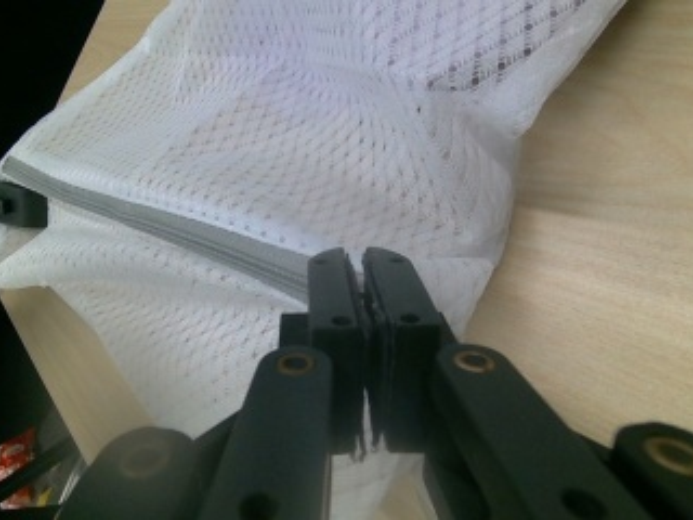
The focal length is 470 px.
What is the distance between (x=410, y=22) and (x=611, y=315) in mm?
128

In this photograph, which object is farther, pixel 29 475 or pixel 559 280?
pixel 29 475

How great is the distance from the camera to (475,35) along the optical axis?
17.1cm

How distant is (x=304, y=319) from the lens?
0.087 meters

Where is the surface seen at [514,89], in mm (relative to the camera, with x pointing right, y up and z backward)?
(58, 59, -168)

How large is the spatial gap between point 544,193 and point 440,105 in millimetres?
50

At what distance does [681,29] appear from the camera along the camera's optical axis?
161 millimetres

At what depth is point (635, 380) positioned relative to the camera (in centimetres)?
14.5

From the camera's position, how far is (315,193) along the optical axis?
0.182m

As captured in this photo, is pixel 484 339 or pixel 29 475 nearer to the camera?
pixel 484 339

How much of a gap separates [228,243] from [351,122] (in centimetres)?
7.5

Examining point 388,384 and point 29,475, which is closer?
point 388,384

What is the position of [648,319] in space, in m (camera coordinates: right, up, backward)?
(0.090, -0.018, -0.146)

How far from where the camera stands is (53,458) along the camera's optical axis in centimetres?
130.4

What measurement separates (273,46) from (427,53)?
0.289ft

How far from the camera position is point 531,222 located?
176mm

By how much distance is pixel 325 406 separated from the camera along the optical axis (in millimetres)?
60

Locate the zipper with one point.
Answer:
(170, 230)
